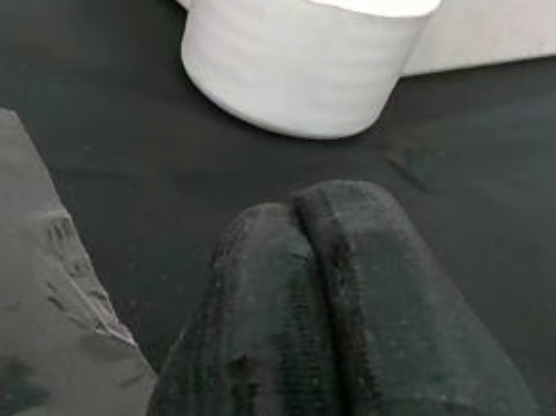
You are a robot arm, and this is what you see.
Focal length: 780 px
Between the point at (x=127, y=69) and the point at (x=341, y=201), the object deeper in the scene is the point at (x=127, y=69).
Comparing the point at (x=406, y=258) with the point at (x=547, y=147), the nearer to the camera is the point at (x=406, y=258).
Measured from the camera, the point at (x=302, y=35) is 6.6 inches away.
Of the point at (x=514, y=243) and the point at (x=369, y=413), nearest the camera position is the point at (x=369, y=413).
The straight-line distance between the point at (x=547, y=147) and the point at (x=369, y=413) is 7.3 inches.
